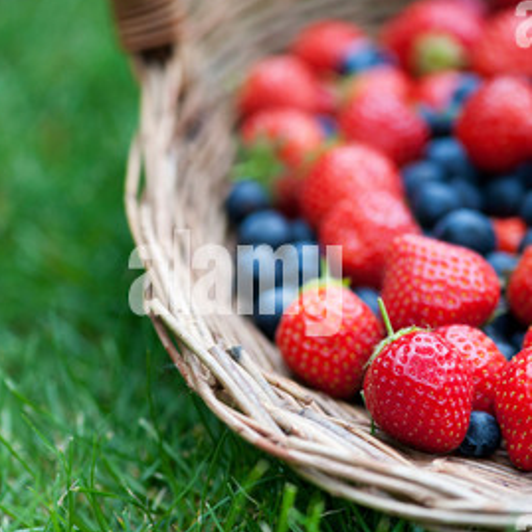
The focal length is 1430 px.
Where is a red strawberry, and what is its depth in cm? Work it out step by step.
Location: (420, 390)
Opposite edges: (394, 335), (447, 451)
Size in the image = √((447 - 394)² + (451 - 335)²) = 128 px
Real size ≈ 3.2 cm
Depth = focal length × real size / size in the image = 1430 × 3.2 / 128 = 35.8 cm
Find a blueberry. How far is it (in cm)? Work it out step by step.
Location: (467, 230)
Opposite edges: (438, 222), (495, 238)
Size in the image = √((495 - 438)² + (238 - 222)²) = 59 px
Real size ≈ 1.8 cm
Depth = focal length × real size / size in the image = 1430 × 1.8 / 59 = 43.6 cm
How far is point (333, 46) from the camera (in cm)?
53.8
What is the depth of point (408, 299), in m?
0.394
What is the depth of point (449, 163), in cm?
45.8
